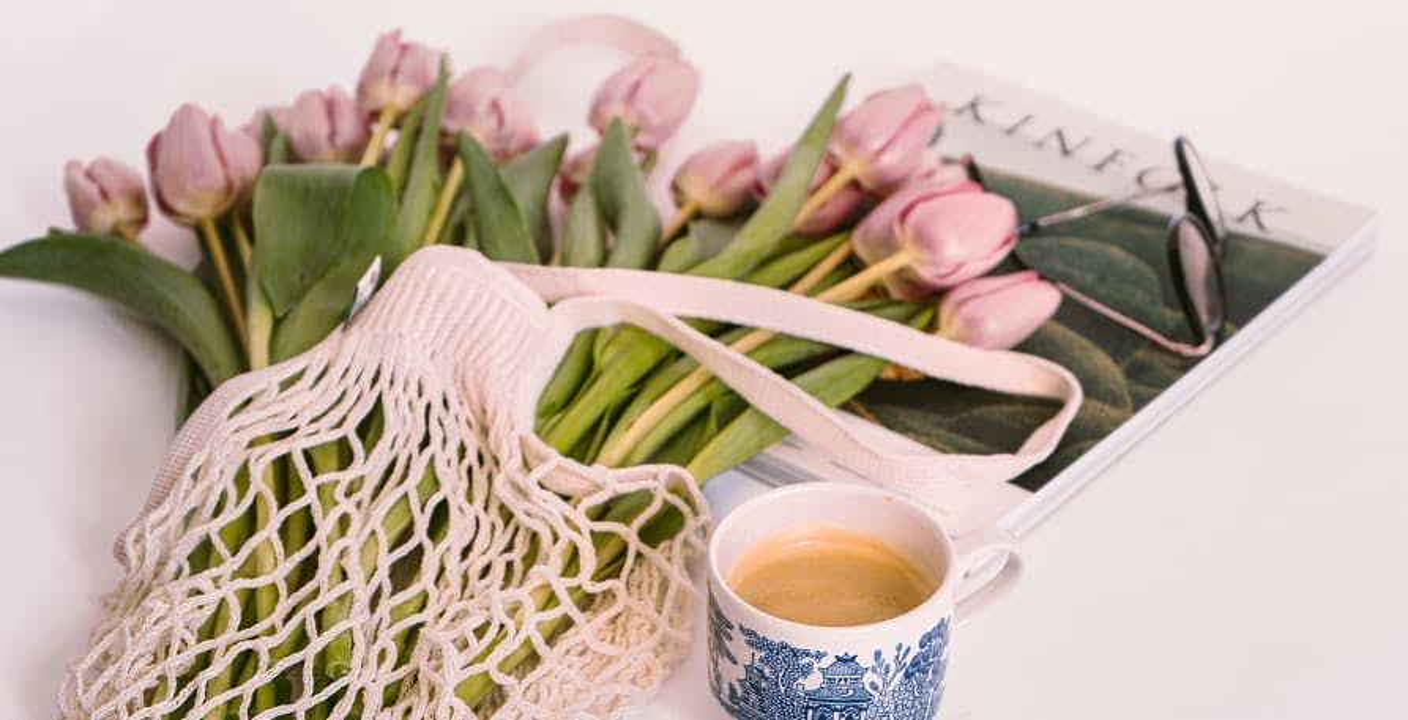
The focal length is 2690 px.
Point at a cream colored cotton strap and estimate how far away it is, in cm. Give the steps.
Pixel: (822, 326)
Edges: (505, 265), (1058, 440)
Apparent size = sqrt((1058 - 505)^2 + (440 - 265)^2) = 580 px
Actual size: about 22.8 cm
Distance = focal length * actual size / apparent size = 2690 * 22.8 / 580 = 105.7 cm
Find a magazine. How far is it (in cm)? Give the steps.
Pixel: (1107, 273)
Edges: (762, 481), (1254, 174)
Apparent size = sqrt((1254 - 762)^2 + (481 - 174)^2) = 580 px
Actual size: about 25.0 cm
Distance = focal length * actual size / apparent size = 2690 * 25.0 / 580 = 115.9 cm
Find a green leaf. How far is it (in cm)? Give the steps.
Pixel: (724, 265)
Edges: (554, 445), (847, 79)
Apparent size = sqrt((847 - 554)^2 + (445 - 79)^2) = 469 px
Actual size: about 19.0 cm
Distance = focal length * actual size / apparent size = 2690 * 19.0 / 469 = 109.0 cm
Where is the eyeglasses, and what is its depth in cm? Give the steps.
Pixel: (1183, 252)
Edges: (965, 158), (1224, 306)
Apparent size = sqrt((1224 - 965)^2 + (306 - 158)^2) = 298 px
Actual size: about 12.5 cm
Distance = focal length * actual size / apparent size = 2690 * 12.5 / 298 = 112.8 cm
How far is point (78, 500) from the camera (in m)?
1.037
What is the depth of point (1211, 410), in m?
1.086
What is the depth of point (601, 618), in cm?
94.2
